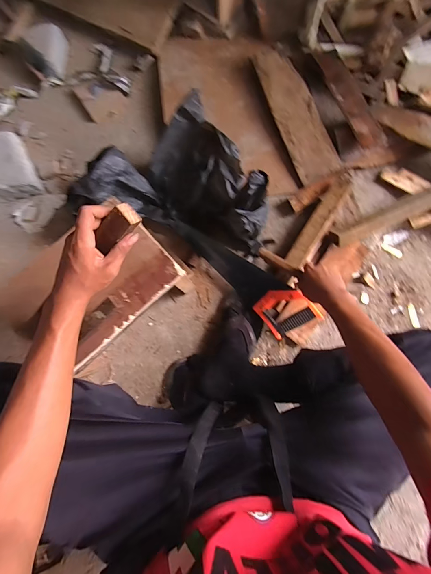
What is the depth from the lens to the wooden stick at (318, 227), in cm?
74.7
